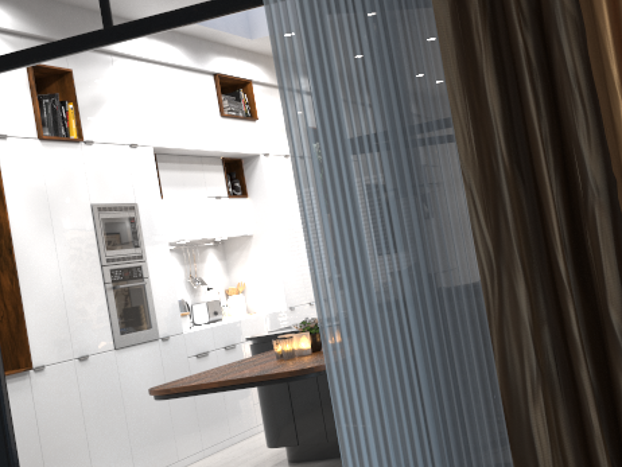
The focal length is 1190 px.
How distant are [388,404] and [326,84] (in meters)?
0.93

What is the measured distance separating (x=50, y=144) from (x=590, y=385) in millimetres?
5528

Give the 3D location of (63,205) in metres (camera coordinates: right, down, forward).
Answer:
(-1.62, -0.19, 7.93)

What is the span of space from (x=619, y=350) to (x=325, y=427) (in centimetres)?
490

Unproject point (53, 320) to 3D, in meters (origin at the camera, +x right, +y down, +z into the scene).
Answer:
(-1.62, 0.55, 7.60)

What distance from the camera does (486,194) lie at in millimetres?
3099

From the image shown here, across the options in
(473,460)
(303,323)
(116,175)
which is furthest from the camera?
(116,175)

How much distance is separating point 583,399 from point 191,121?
7.13m

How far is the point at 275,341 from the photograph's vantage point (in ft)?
21.8

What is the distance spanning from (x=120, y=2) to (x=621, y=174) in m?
1.79

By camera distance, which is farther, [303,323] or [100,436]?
[100,436]

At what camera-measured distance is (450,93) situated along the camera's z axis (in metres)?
3.12

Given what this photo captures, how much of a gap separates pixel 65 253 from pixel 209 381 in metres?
2.23

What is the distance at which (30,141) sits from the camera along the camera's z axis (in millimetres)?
7701

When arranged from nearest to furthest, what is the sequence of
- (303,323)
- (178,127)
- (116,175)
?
1. (303,323)
2. (116,175)
3. (178,127)

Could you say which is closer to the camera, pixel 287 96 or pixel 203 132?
pixel 287 96

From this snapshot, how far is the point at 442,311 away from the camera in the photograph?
3309 millimetres

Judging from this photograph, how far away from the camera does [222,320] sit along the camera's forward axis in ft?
34.8

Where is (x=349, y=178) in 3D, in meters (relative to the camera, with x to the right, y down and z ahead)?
(0.11, -0.16, 3.40)

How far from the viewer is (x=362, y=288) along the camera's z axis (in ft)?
11.0

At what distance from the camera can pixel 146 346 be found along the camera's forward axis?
857 centimetres

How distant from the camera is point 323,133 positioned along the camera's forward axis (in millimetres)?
3429

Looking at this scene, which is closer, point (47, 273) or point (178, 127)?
point (47, 273)
